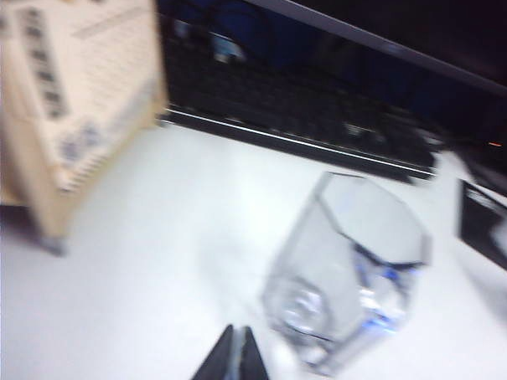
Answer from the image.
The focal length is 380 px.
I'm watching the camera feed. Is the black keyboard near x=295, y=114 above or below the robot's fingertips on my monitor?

Above.

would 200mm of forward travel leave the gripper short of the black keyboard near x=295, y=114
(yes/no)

Yes.

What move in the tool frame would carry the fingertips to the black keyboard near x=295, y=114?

Right: 30mm; down: 75mm; forward: 382mm.

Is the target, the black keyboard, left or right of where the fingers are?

Right.

